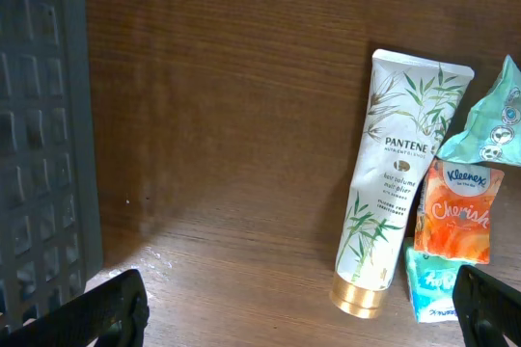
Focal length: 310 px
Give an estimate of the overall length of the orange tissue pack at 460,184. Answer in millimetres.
I make the orange tissue pack at 460,184 about 74 mm.
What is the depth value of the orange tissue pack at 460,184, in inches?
The depth is 9.4 in.
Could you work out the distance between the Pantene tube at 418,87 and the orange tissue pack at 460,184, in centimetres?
~8.1 cm
